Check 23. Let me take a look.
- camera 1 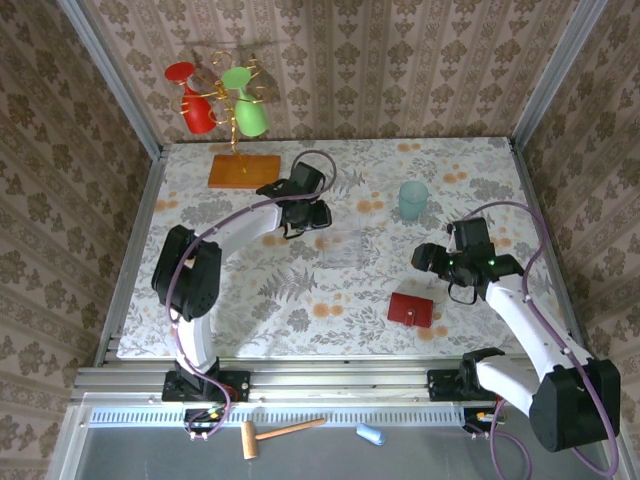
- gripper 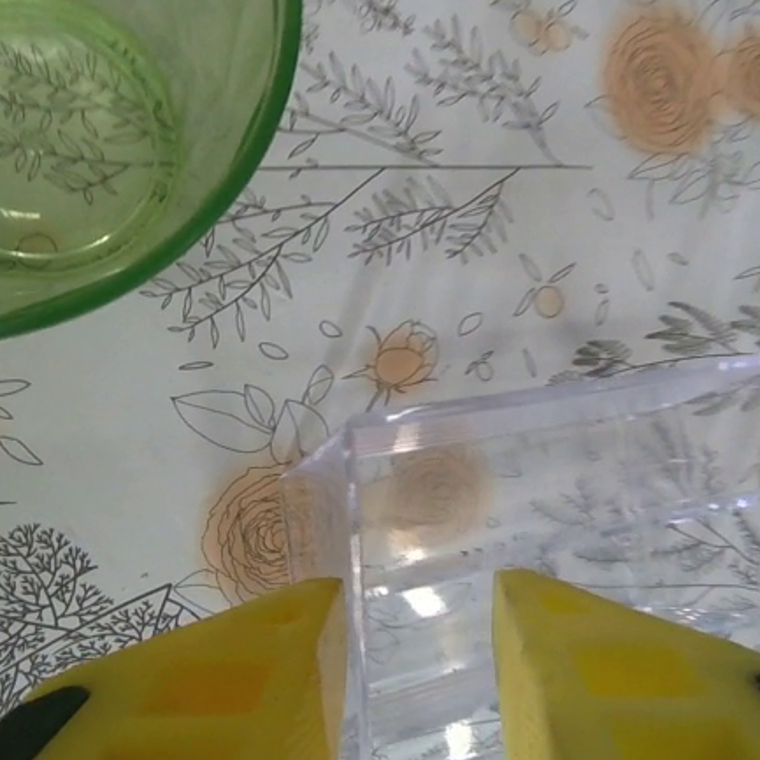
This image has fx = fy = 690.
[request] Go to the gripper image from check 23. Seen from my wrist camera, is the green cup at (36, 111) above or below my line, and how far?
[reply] Up by 55 mm.
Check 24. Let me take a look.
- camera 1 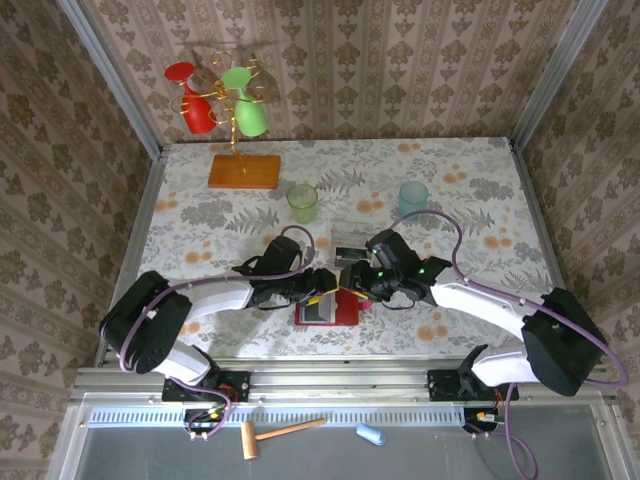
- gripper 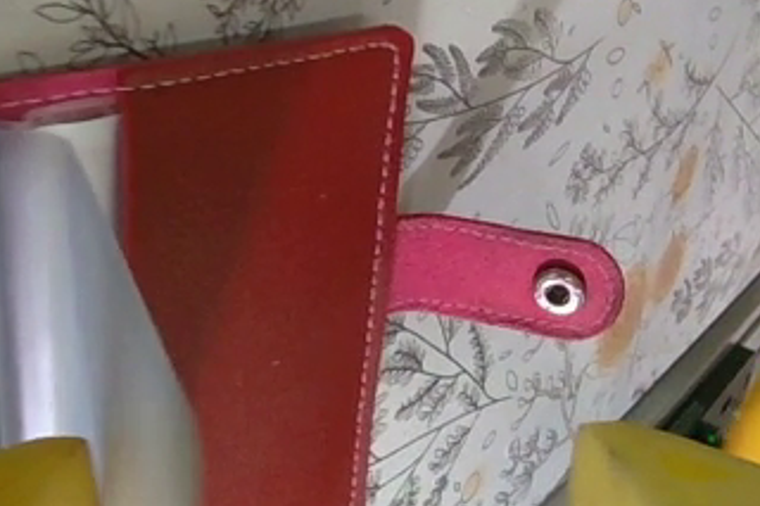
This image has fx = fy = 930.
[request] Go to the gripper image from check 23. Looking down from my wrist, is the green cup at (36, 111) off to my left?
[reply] Yes.
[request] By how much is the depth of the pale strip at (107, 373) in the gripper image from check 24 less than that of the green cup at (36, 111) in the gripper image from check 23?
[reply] 34 mm.
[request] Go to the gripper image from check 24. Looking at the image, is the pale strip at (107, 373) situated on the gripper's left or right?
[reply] Left.
